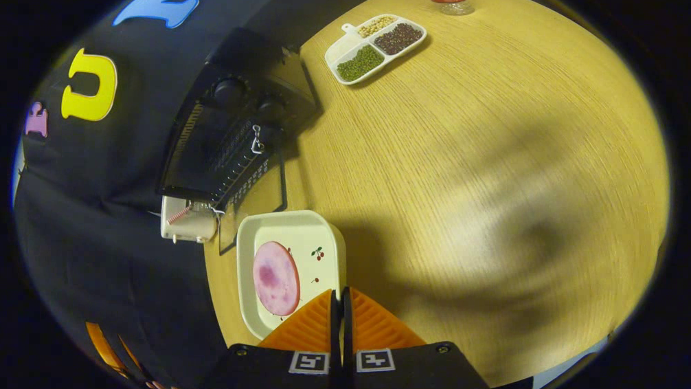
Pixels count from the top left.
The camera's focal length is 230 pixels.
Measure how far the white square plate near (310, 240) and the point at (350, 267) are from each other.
7.5 centimetres
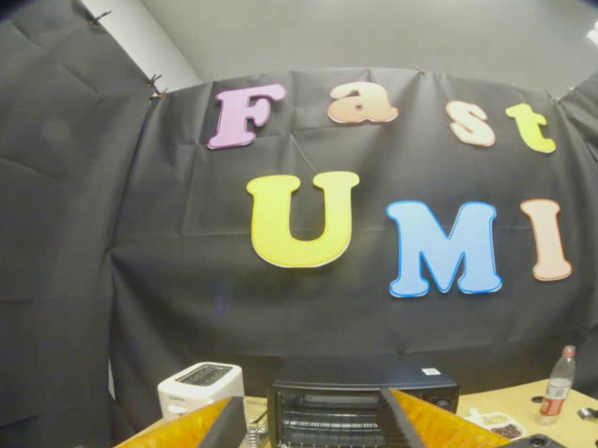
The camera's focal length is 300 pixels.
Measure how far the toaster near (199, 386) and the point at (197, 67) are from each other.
312.8 centimetres
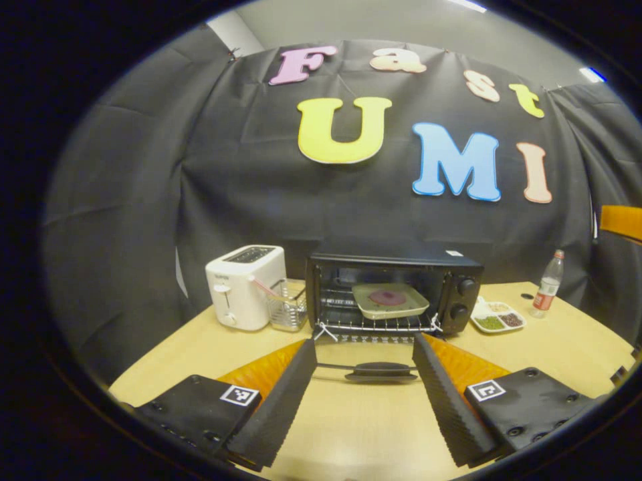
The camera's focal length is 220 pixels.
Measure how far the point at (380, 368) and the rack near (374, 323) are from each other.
15.4 centimetres
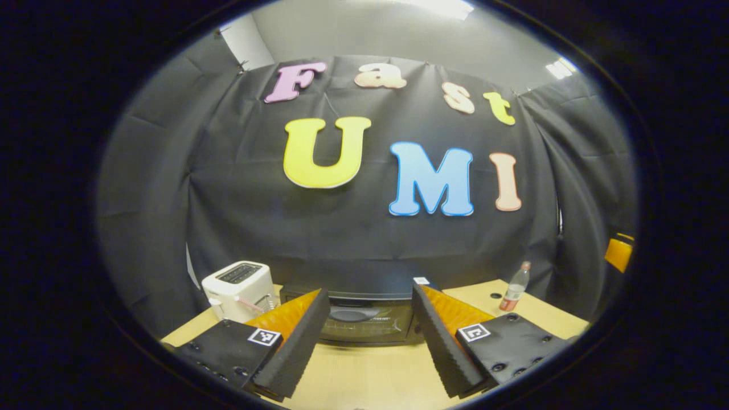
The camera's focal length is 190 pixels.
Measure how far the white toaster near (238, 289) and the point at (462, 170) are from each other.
93.8 centimetres
